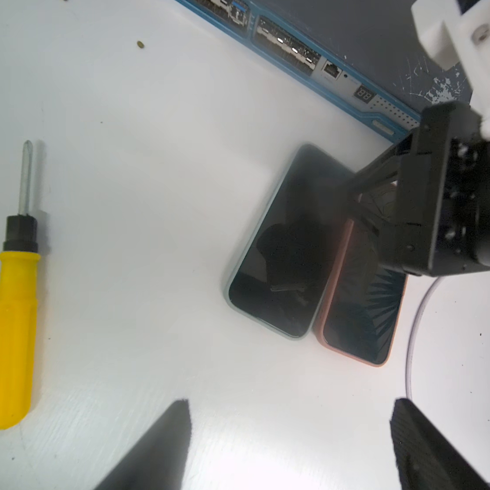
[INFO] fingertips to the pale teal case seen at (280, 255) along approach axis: 14.2 cm
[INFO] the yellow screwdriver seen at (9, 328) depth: 16.8 cm
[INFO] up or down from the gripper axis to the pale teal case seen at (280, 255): down
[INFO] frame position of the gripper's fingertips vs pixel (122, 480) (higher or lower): higher
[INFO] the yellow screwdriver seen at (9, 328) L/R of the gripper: left
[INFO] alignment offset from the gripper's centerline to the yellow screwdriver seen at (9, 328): left: 16.0 cm, then down: 2.9 cm
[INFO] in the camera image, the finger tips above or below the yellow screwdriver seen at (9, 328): below
